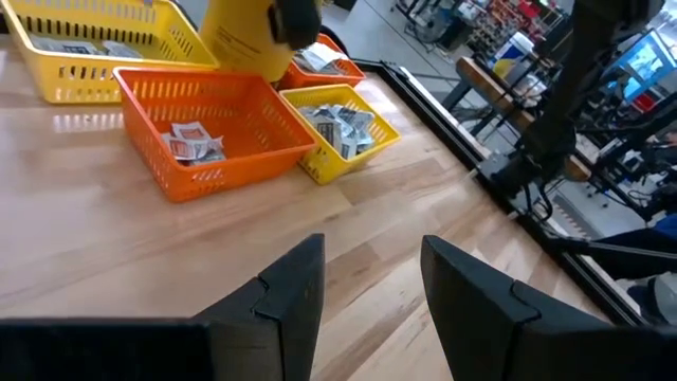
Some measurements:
(1) The orange basket located at 229,101 never gets reached by a sideways scan starting at the image centre if the scan goes which way, right or left?
Solution: Right
(2) In a vertically flipped version of this photo, is the orange basket located at 229,101 on the left or right?
Solution: Left
